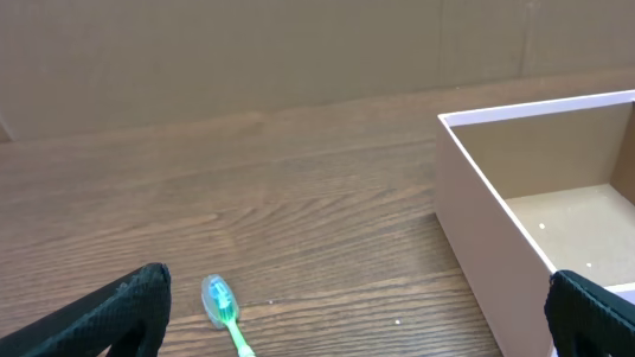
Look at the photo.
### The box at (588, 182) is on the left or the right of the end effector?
Confirmed: right.

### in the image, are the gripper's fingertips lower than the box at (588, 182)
Yes.

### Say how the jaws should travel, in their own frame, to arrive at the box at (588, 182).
Shift 22.7 cm to the right, 12.7 cm down and 25.8 cm forward.

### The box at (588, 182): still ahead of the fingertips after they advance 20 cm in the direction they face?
yes

